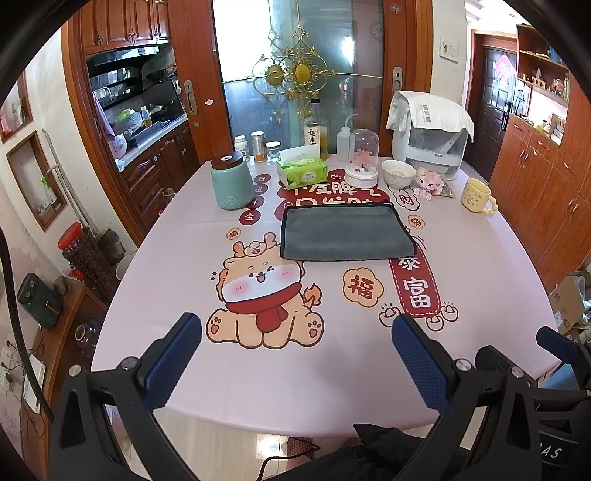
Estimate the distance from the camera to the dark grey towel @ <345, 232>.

about 51 centimeters

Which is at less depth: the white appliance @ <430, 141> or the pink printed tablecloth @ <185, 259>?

the pink printed tablecloth

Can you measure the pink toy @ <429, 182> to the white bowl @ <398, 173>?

about 10 centimeters

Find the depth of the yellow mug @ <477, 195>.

about 52 centimeters

